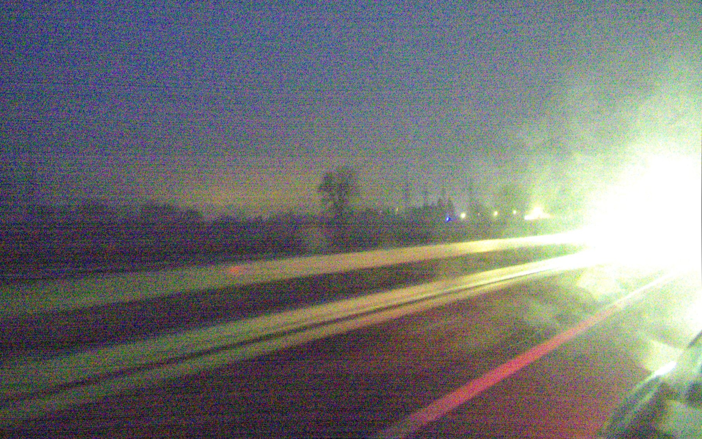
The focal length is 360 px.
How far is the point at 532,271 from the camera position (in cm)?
604

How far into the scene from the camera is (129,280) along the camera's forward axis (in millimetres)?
5958

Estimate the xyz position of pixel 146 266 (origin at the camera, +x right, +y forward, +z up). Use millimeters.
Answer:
(-3694, 6718, -909)

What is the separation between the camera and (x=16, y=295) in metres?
5.08

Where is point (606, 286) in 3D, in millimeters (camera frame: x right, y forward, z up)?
(5319, 7439, -1406)

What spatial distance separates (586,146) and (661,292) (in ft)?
21.6

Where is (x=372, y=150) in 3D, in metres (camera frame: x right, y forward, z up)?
(0.15, 2.01, 0.35)

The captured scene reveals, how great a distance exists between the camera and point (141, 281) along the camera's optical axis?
6.05 m

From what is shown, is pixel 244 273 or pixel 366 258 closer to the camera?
pixel 244 273

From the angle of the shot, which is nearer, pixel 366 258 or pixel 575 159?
pixel 575 159

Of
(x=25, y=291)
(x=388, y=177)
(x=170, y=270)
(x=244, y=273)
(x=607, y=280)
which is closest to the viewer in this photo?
(x=388, y=177)

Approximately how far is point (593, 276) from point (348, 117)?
8731 millimetres

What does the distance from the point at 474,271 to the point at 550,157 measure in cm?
737

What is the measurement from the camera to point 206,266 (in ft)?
23.5

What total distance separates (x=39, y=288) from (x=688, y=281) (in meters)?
12.5

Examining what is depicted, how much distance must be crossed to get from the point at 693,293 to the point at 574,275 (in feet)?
6.53

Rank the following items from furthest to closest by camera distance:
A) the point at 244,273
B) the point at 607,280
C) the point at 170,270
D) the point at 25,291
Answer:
1. the point at 607,280
2. the point at 244,273
3. the point at 170,270
4. the point at 25,291

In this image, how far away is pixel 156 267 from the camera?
6658 millimetres

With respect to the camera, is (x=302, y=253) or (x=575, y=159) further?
(x=302, y=253)

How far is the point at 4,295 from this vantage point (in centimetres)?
496

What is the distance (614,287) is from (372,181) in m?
7.68

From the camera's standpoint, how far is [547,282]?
800 centimetres

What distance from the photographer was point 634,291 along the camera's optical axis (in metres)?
7.11
